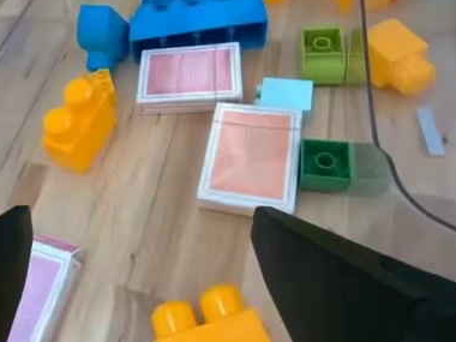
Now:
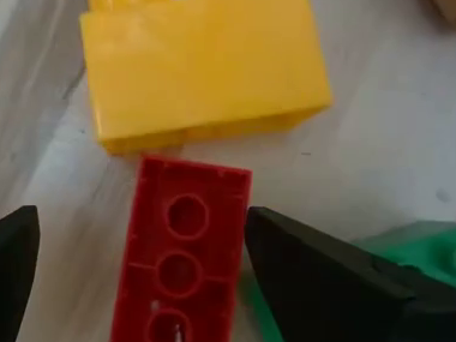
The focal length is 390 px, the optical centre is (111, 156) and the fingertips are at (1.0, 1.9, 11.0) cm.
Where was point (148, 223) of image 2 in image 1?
out of view
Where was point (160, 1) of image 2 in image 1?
[188, 330]
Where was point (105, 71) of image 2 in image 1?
out of view
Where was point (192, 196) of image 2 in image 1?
out of view
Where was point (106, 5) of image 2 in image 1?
[162, 334]
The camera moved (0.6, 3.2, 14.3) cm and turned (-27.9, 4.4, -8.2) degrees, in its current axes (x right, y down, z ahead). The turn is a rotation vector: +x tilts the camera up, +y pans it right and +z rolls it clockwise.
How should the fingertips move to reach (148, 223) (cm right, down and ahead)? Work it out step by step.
Match in image 1: out of view, so can't triangulate
Estimated depth ≈ 11.2 cm
Right of the camera = (x - centre x) * depth / focal length = (148 - 111) * 11.2 / 390 = 1.1 cm
Down from the camera = (y - centre y) * depth / focal length = (223 - 156) * 11.2 / 390 = 1.9 cm
Offset = (right, down, depth) - fingertips = (1.1, 1.9, 11.2) - (1.0, 1.9, 11.0) = (0.1, 0.0, 0.2) cm
If I closed now, would that point be between the fingertips? yes
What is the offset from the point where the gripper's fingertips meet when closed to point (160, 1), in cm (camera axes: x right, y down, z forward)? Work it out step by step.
Match in image 1: (188, 330)
Lens distortion: small
Corrected for the turn = (188, 330) rotated by (27.9, -4.4, 8.2) degrees = (141, 136)
Disparity in y = 136 - 1 = 135 px
Pixels from centre = 136 - 156 = -20 px
Depth = (focal length * move down - pixels from centre * move ahead) / disparity = (390 * 3.2 - (-20) * 14.3) / 135 = (1248 - (-286)) / 135 = 1534 / 135 = 11.4 cm
Right of the camera = (x - centre x) * depth / focal length = (160 - 111) * 11.4 / 390 = 1.4 cm
Down from the camera = (y - centre y) * depth / focal length = (1 - 156) * 11.4 / 390 = -4.5 cm
Offset = (right, down, depth) - fingertips = (1.4, -4.5, 11.4) - (1.0, 1.9, 11.0) = (0.4, -6.4, 0.4) cm
If I closed now, would that point be between the fingertips? no
